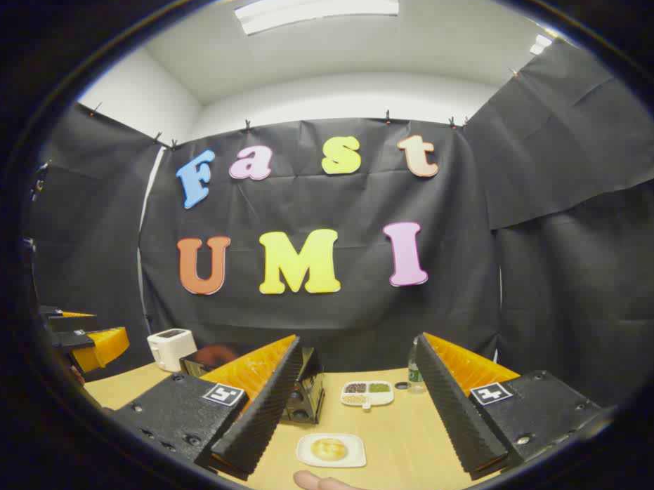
camera-to-spot at <358, 408> distance (inches) = 19.2
camera-to-oven @ <303, 394> distance (inches) = 15.6
the spot at <475, 208> camera distance (inches) = 36.4
